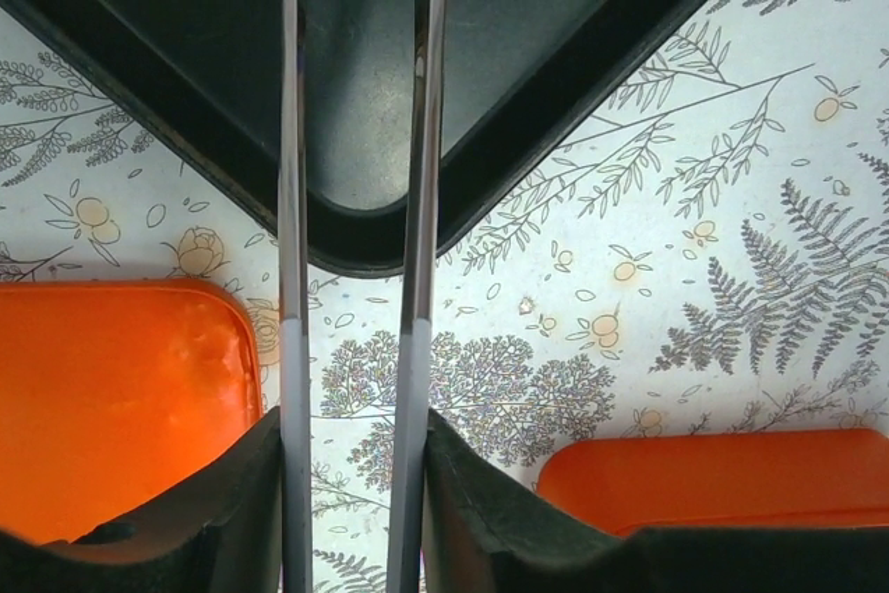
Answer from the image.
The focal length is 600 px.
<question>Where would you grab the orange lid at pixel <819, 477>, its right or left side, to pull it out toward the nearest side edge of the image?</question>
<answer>right</answer>
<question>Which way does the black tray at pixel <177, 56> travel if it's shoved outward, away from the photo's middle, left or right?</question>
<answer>left</answer>
